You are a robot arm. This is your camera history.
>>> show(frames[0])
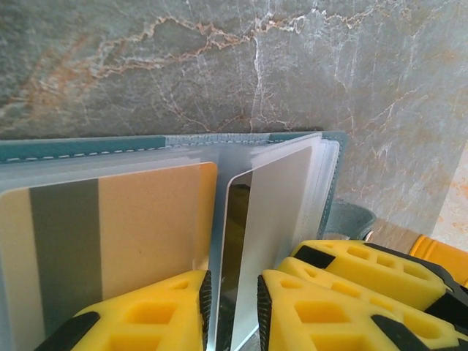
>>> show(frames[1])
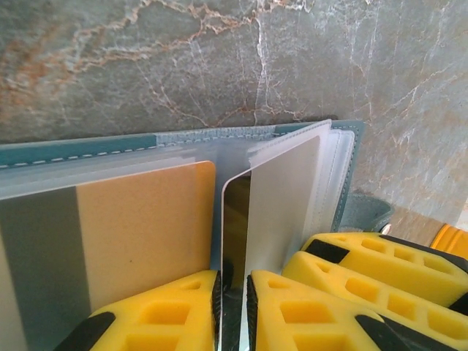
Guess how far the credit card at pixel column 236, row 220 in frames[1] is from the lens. Around 8.6 cm.
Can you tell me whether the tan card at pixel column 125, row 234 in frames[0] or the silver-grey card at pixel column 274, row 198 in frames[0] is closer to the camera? The tan card is closest.
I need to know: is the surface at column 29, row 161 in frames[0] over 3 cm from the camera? yes
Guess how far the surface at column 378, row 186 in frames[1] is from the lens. The camera is 19.1 cm from the surface at column 378, row 186 in frames[1].
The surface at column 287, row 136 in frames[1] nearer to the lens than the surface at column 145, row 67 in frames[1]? no
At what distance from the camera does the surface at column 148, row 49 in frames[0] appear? Estimated at 7.2 cm.
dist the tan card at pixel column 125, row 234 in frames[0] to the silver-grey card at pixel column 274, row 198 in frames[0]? roughly 5.8 cm
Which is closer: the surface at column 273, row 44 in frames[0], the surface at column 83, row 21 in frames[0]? The surface at column 83, row 21 in frames[0] is closer to the camera.
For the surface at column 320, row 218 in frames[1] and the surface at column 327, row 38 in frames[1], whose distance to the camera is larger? My answer is the surface at column 320, row 218 in frames[1].
